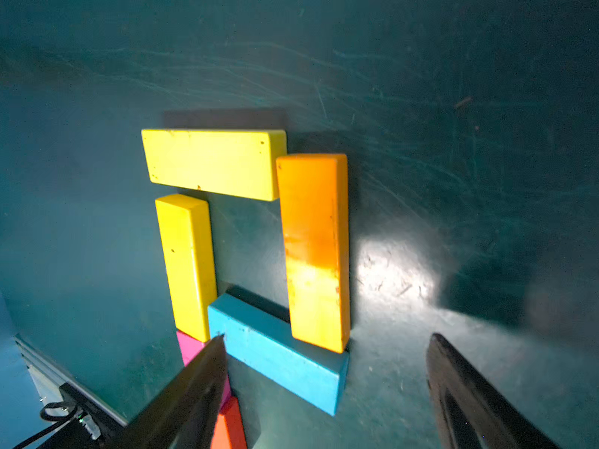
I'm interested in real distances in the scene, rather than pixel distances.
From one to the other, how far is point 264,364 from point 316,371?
0.036 m

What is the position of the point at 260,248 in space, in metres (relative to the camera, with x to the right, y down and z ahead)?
(-0.022, 0.013, 0.150)

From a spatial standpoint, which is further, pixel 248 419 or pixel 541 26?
pixel 248 419

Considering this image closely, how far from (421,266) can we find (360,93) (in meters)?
0.071

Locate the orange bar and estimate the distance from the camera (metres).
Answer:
[315,249], 0.113 metres

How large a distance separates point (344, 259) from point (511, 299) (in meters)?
0.066

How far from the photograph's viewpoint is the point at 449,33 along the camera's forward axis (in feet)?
0.253

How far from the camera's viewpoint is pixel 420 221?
9.9cm

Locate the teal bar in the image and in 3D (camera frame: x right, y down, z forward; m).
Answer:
(276, 357), at (-0.012, 0.070, 0.146)

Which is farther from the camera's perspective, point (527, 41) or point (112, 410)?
point (112, 410)

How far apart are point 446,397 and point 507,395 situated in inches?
1.82

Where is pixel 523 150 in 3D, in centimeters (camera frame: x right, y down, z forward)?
(7.4, -2.3, 7.6)

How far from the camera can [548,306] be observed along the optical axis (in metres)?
0.085

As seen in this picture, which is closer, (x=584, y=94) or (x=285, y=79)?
(x=584, y=94)

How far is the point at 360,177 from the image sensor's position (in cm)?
10.6

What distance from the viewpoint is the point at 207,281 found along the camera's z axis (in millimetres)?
173

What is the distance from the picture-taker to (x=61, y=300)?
0.351 m

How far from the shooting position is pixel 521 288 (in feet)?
0.287

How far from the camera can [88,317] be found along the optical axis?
32.1 cm
